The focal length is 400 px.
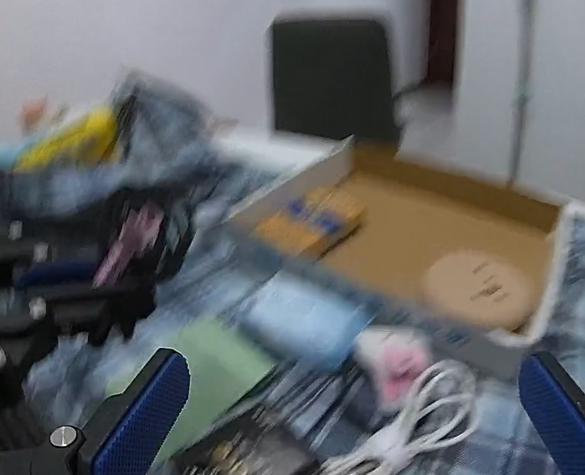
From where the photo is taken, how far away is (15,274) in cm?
13.6

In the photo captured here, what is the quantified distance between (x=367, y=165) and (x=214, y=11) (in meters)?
1.85

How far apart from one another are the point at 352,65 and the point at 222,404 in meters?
1.00

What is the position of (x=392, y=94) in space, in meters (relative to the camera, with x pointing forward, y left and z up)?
(1.122, -0.297, 0.439)

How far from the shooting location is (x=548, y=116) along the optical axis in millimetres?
1085

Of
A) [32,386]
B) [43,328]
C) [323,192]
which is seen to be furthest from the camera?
[323,192]

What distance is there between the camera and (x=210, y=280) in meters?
0.32

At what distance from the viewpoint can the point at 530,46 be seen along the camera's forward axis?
101.4 centimetres

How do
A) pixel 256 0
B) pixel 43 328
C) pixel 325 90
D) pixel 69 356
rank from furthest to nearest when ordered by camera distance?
pixel 256 0
pixel 325 90
pixel 69 356
pixel 43 328

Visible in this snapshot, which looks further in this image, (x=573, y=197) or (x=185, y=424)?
(x=573, y=197)

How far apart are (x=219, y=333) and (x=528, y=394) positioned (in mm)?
198

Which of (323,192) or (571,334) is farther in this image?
(323,192)

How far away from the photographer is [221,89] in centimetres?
206.7

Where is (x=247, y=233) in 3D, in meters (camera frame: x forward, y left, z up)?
(0.299, 0.034, 0.003)

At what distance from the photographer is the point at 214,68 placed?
1973mm

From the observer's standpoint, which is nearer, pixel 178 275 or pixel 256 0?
pixel 178 275

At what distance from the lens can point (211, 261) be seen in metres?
0.34

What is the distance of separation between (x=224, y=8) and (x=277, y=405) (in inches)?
84.15

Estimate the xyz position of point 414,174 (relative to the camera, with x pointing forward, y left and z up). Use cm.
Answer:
(38.4, -12.2, 6.5)

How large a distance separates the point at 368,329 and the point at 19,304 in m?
0.19

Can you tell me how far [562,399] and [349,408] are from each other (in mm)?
151

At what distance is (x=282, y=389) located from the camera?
22.1 centimetres

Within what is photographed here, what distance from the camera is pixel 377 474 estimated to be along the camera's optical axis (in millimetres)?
159
